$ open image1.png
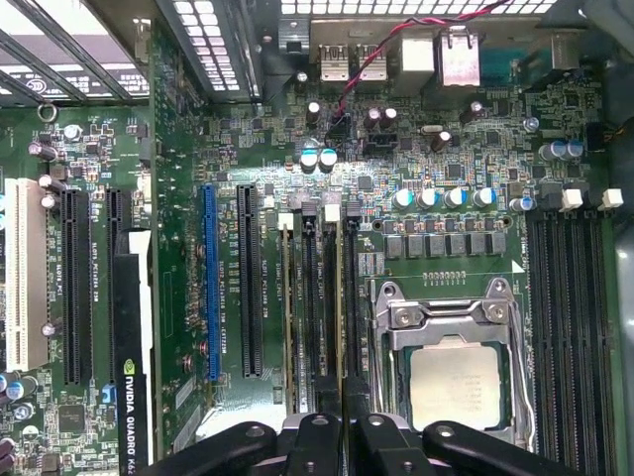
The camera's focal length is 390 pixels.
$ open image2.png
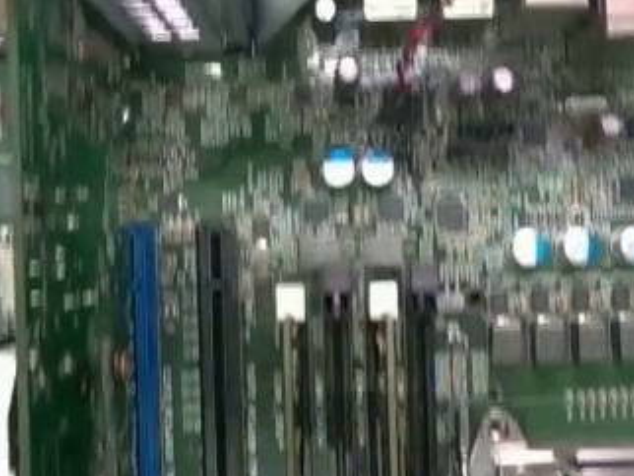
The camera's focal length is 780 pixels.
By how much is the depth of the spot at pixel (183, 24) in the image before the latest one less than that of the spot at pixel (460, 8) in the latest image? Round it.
2 inches

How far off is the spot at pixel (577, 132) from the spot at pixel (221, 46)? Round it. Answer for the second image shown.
4 inches

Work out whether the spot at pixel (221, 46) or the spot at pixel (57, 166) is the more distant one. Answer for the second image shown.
the spot at pixel (221, 46)

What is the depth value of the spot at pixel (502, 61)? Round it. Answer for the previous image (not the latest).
8 inches

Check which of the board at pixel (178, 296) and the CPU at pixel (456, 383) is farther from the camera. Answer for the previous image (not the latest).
the CPU

